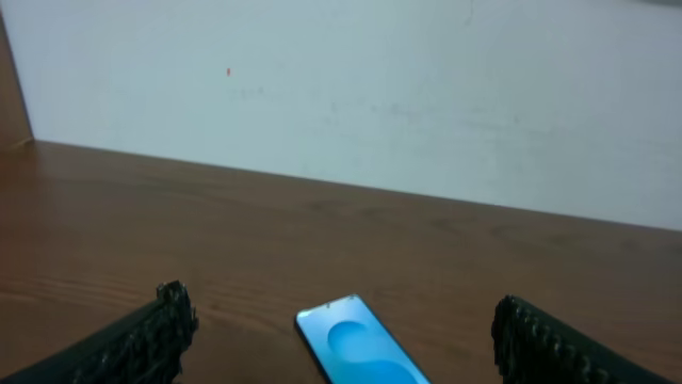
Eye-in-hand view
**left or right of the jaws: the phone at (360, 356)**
Right.

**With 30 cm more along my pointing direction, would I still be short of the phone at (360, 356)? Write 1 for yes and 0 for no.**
0

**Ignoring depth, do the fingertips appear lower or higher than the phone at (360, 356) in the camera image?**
Higher.

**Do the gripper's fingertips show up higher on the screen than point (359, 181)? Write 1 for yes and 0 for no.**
0.

